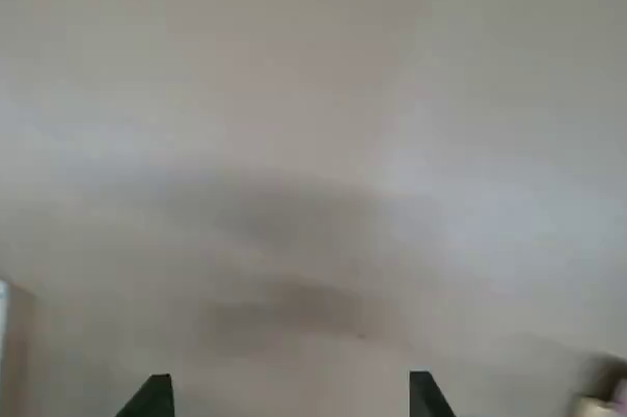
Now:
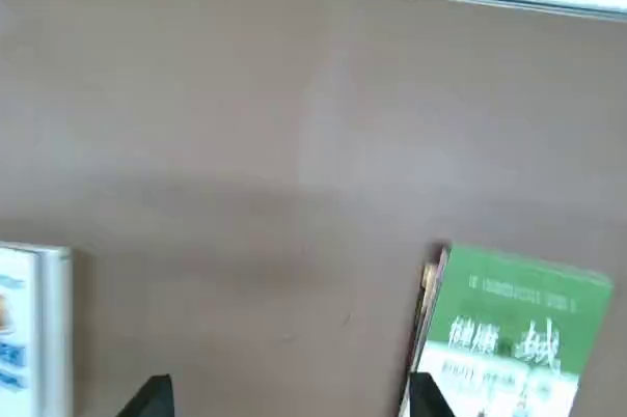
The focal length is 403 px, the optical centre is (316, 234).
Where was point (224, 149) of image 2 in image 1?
[243, 156]
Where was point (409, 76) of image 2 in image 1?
[582, 59]
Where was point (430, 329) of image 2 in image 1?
out of view
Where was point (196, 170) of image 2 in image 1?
[195, 184]
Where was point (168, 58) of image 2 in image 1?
[175, 3]
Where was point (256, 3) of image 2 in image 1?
out of view
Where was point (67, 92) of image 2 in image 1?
[22, 45]
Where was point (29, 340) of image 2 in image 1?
out of view
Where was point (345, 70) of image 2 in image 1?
[464, 40]
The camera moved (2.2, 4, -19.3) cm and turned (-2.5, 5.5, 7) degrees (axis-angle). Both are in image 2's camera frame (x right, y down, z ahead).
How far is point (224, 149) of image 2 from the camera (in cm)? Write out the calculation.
In image 1: (243, 156)
Lens distortion: small
Corrected for the turn = (243, 156) rotated by (2.5, -5.5, -7) degrees = (191, 148)
Parallax in x = 191 − 224 = -33 px
Pixels from centre = 191 − 316 = -125 px
Depth = (focal length × move right − pixels from centre × move ahead) / parallax = (403 × 2.2 − (-125) × (-19.3)) / (-33) = (886.6 − 2412.5) / (-33) = -1525.9 / (-33) = 46.2 cm
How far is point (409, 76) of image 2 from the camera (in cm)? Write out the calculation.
In image 1: (582, 59)
Lens distortion: small
Corrected for the turn = (582, 59) rotated by (2.5, -5.5, -7) degrees = (512, 20)
Parallax in x = 512 − 409 = 103 px
Pixels from centre = 512 − 316 = 196 px
Depth = (focal length × move right − pixels from centre × move ahead) / parallax = (403 × 2.2 − 196 × (-19.3)) / 103 = (886.6 − (-3782.8)) / 103 = 4669.4 / 103 = 45.3 cm
